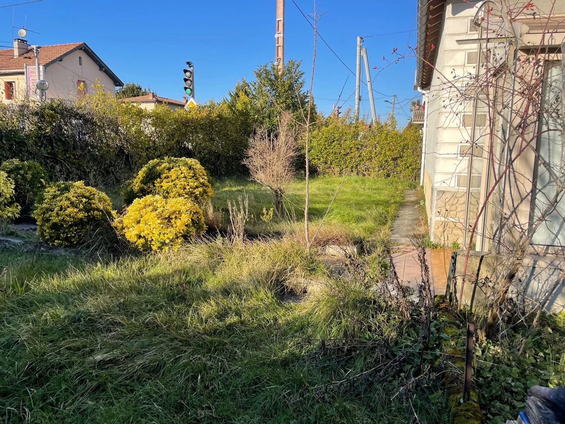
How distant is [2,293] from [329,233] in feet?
12.8

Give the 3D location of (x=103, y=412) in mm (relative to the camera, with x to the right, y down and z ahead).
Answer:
(-1057, 1179, 2379)

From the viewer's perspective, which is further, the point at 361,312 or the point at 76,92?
the point at 76,92

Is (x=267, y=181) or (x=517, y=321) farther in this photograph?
(x=267, y=181)

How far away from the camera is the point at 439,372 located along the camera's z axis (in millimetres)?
2432

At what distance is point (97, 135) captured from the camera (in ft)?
33.7

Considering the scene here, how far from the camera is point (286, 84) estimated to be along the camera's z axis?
51.1ft

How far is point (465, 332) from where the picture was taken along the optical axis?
8.88 ft

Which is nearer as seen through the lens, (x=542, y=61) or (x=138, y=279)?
(x=542, y=61)

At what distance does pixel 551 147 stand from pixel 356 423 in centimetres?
270

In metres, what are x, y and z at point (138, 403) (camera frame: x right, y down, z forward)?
(-0.88, 1.16, 2.45)

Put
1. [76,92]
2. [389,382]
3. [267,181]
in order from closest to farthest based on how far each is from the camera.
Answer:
[389,382], [267,181], [76,92]

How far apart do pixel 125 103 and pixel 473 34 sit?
921 cm

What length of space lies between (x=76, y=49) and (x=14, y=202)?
24.8 meters

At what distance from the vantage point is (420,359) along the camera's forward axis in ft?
8.18

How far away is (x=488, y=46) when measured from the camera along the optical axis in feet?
13.8

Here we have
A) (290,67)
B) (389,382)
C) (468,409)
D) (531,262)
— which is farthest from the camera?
(290,67)

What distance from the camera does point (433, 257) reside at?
5195 mm

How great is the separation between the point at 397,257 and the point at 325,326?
2.44 meters

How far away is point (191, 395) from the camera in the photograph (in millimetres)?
2516

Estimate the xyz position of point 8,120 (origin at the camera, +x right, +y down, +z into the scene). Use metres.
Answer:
(-6.22, -2.08, 9.18)

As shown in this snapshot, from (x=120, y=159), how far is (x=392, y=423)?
410 inches

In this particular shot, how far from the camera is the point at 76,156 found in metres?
9.76
